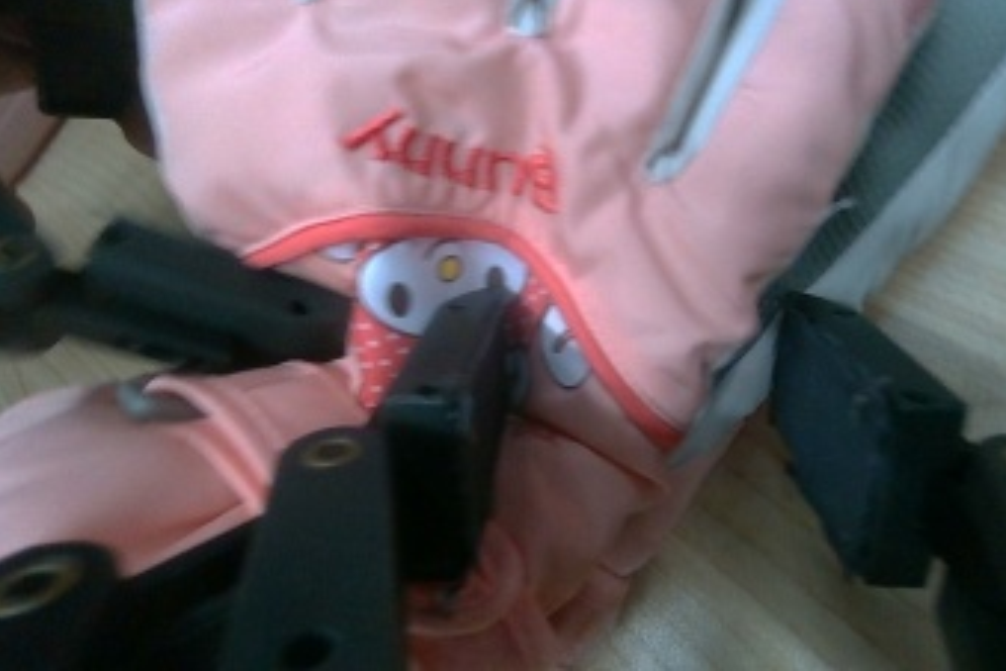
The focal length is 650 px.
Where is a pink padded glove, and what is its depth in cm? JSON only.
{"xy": [559, 129], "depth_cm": 8.9}
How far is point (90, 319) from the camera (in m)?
0.097
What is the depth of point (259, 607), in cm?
4.8
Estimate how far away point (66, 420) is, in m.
0.081
